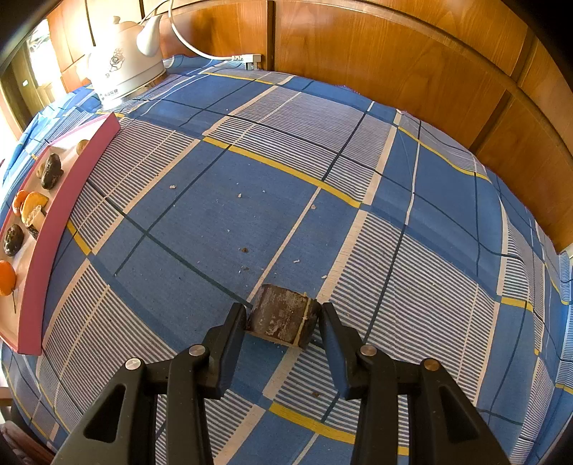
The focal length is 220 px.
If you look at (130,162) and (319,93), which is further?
(319,93)

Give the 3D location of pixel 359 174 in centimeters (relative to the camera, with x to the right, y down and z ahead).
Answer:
(6.9, -6.8, 18.1)

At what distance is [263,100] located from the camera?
230 millimetres

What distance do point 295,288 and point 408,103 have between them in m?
0.336

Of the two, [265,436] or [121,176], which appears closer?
[265,436]

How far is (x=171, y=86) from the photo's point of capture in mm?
262

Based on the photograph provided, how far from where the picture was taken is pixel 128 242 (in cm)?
14.2

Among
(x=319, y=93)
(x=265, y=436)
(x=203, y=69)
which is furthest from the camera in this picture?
(x=203, y=69)

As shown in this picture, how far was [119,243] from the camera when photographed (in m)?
0.140

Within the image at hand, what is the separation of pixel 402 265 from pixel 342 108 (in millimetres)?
209

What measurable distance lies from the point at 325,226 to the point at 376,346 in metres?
0.090

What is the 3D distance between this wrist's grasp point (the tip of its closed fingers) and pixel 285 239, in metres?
0.049

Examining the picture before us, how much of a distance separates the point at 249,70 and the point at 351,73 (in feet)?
0.570

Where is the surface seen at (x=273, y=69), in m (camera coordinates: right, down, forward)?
(-0.016, -0.333, 0.305)

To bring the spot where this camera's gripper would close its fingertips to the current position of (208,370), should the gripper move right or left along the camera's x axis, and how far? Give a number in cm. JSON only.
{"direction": "left", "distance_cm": 2.8}

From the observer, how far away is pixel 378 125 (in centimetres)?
21.8

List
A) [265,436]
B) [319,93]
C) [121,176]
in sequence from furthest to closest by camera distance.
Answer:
[319,93] > [121,176] > [265,436]

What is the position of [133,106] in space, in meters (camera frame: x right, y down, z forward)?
(-0.237, -0.228, 0.233)

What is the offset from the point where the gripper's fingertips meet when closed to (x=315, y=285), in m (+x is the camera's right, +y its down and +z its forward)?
(0.020, -0.014, 0.009)

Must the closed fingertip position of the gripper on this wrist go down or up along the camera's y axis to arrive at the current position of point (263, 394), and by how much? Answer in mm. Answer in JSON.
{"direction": "down", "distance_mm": 46}

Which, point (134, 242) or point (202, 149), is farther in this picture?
point (202, 149)

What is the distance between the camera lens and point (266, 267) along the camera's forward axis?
0.467 feet

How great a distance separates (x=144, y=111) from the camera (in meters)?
0.220

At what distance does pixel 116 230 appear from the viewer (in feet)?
0.476

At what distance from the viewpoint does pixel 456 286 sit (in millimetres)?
140

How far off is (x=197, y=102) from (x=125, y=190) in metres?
0.155

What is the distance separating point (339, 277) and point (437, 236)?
0.104 meters
